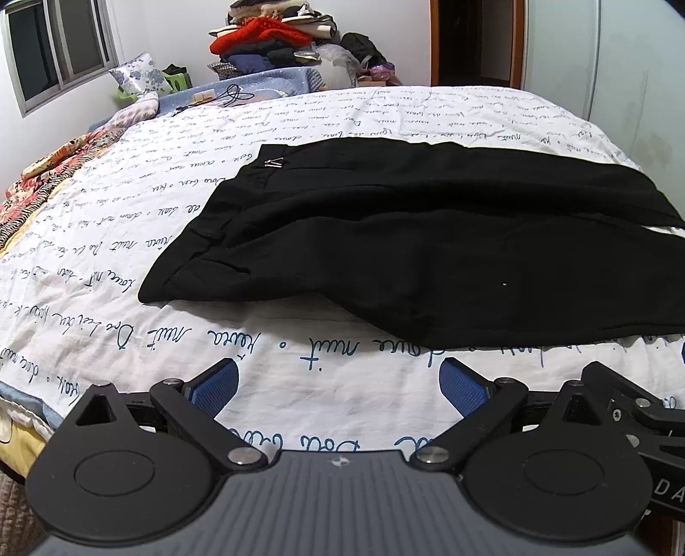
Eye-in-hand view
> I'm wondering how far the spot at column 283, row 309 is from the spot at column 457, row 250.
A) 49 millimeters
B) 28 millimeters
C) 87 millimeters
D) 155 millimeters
D
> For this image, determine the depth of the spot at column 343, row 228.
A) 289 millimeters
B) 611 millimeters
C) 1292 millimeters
A
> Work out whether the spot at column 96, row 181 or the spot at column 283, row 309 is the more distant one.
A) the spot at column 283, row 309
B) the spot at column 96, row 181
B
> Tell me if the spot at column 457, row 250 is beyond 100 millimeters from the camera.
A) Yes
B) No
A
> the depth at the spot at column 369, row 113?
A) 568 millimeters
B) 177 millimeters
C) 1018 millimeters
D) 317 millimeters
A
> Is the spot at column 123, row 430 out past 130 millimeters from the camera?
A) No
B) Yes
A
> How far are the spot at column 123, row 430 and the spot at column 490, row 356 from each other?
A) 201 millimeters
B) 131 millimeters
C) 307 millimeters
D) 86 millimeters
A
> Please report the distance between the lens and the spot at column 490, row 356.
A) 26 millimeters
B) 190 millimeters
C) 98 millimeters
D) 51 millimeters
B
